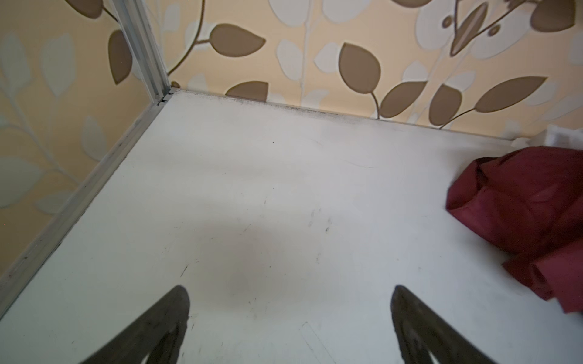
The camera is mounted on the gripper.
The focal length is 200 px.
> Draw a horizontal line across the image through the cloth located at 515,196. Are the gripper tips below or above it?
below
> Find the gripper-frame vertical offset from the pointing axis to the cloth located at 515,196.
down 6.6cm
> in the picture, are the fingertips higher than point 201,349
yes
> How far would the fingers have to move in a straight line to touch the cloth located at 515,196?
39.2cm
